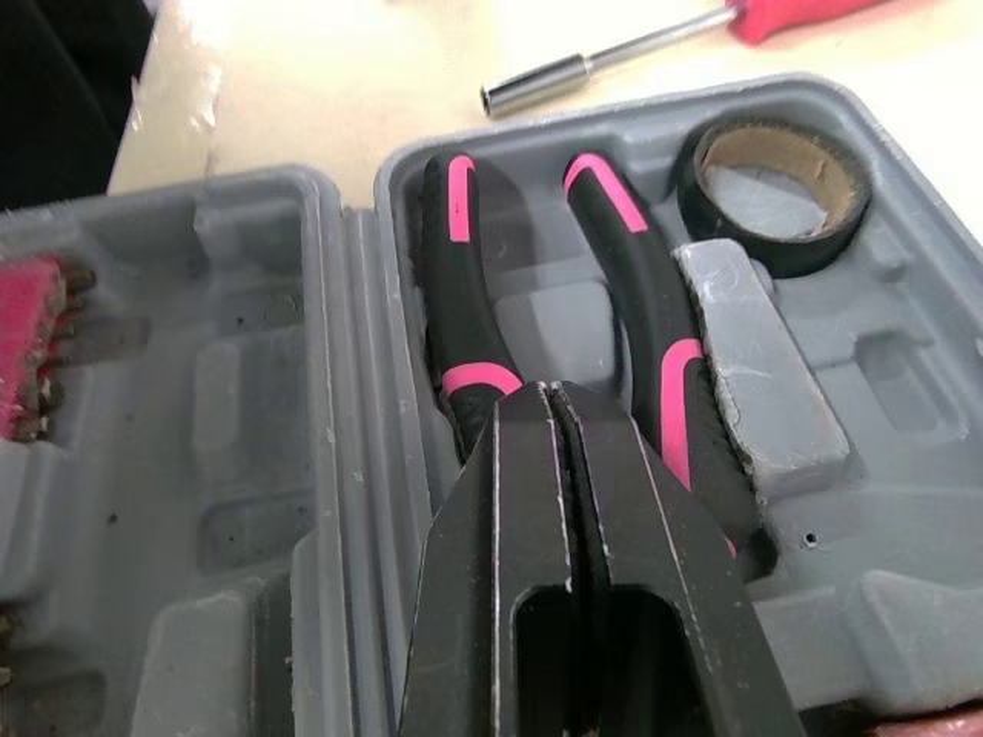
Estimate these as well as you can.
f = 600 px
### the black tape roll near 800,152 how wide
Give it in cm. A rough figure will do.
4 cm

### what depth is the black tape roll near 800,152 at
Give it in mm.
133 mm

